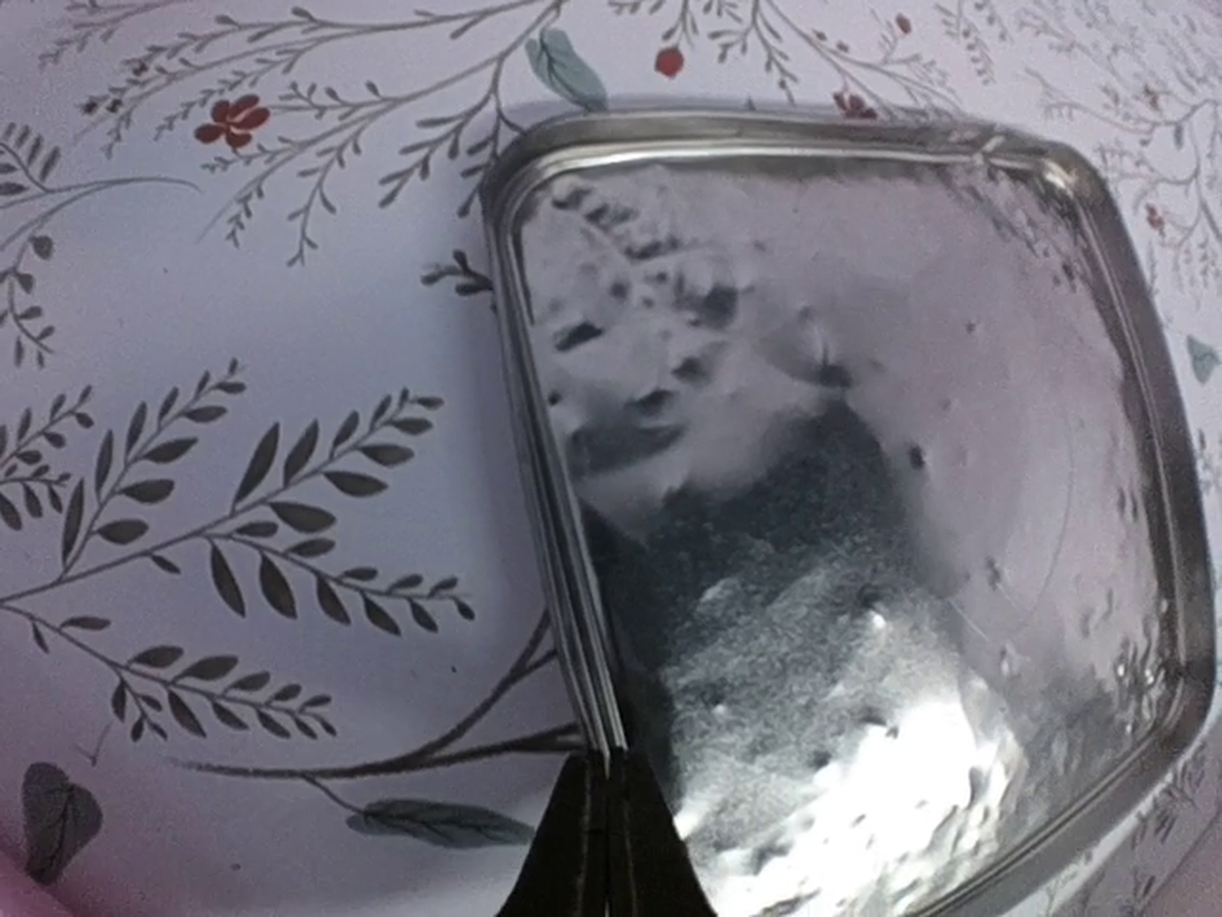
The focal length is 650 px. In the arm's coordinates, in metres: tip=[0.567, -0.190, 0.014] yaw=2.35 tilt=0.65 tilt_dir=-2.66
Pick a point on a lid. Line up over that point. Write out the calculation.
Lid: pixel (841, 480)
Where the gripper would land: (595, 763)
Offset right in the image ~ 0.046 m
Offset up in the image ~ 0.049 m
Image right, in the arm's axes = (cos(yaw), sin(yaw)) = (cos(2.35), sin(2.35)) = (-0.703, 0.711)
Image up, in the arm's axes = (-sin(yaw), cos(yaw)) = (-0.711, -0.703)
Move = offset right * image right + offset up * image up = 0.046 * (-0.703, 0.711) + 0.049 * (-0.711, -0.703) = (-0.067, -0.002) m
New position = tip + move = (0.567, -0.190) + (-0.067, -0.002) = (0.500, -0.192) m
Length of the move = sqrt((-0.067)**2 + (-0.002)**2) = 0.067 m
Lined up already (within 0.02 m)? 0.067 >= 0.02, so no
